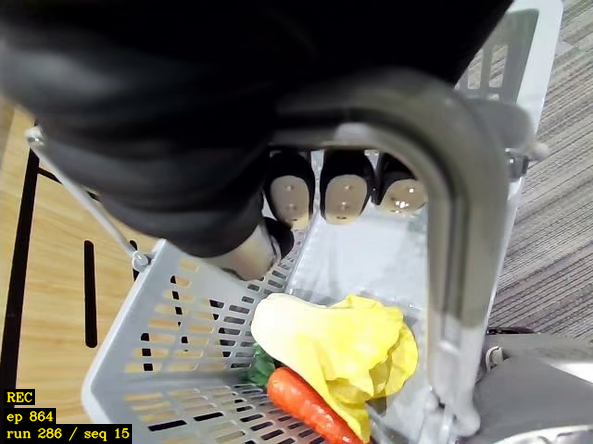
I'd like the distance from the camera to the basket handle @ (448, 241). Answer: ~6.2 cm
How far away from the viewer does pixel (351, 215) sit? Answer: ~10.5 cm
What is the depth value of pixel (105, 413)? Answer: ~20.5 cm
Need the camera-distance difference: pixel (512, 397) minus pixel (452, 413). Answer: ~3.9 cm
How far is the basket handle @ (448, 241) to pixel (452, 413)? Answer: ~11.3 cm
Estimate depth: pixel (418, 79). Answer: ~5.0 cm
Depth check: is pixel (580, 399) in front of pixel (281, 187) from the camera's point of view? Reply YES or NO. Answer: NO
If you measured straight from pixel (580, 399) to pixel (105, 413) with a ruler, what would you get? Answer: ~31.1 cm
